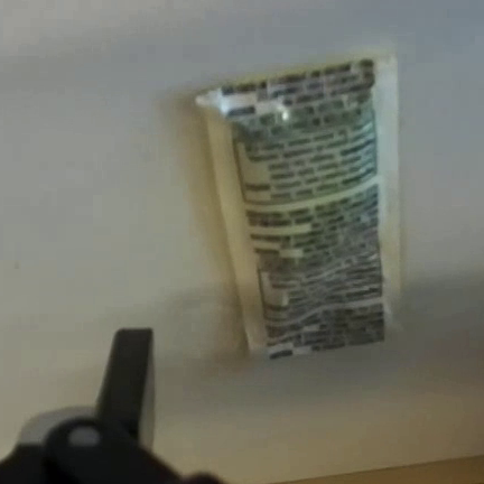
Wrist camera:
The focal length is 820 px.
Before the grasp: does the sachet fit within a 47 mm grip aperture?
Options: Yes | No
Yes
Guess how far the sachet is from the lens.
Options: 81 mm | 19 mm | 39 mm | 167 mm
167 mm
